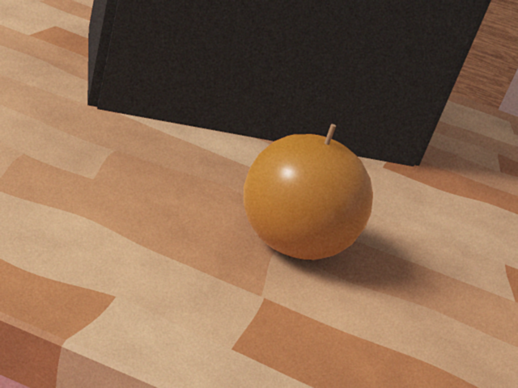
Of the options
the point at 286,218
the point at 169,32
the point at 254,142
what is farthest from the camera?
the point at 254,142

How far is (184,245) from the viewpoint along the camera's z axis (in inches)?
13.37

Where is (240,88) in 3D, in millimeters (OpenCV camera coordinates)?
(-12, -71, 466)

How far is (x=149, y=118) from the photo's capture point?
1.521 ft

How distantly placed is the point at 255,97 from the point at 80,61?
14.4 cm

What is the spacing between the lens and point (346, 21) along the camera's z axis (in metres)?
0.46

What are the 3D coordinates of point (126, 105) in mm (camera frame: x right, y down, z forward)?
(-87, -58, 456)

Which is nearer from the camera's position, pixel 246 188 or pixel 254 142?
pixel 246 188

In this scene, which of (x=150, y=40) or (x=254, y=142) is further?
(x=254, y=142)

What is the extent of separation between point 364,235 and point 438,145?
0.22 metres

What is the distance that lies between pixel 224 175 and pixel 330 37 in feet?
0.40

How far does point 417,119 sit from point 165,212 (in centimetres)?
22.8

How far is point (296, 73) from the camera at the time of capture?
1.540ft

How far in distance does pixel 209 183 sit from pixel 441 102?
0.20 metres

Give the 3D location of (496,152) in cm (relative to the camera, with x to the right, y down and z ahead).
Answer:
(21.2, -3.7, 62.0)

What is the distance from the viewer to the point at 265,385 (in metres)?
0.27

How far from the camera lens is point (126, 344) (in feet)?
0.87

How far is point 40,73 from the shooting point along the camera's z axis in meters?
0.48

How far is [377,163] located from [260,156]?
18.6 cm

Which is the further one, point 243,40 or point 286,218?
point 243,40

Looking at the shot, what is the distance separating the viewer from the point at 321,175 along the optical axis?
12.81 inches

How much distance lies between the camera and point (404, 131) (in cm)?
51.0

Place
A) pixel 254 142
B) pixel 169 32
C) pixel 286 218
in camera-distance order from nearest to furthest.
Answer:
pixel 286 218, pixel 169 32, pixel 254 142
